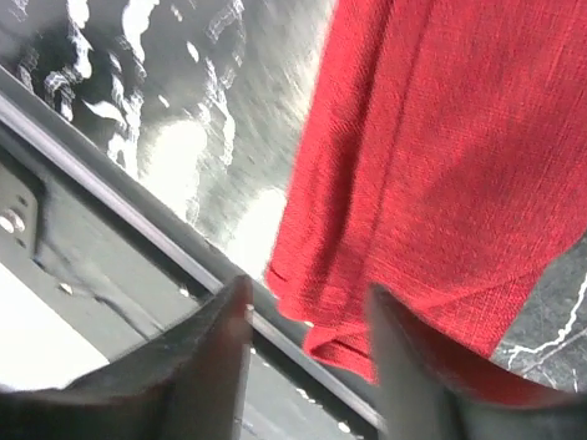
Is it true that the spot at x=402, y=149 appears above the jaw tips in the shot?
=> Yes.
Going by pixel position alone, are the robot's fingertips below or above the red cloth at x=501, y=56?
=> The robot's fingertips appear below the red cloth at x=501, y=56 in the picture.
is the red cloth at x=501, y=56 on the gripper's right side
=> yes
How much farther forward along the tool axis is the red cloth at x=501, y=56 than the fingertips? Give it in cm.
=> About 3.0 centimeters, forward only.
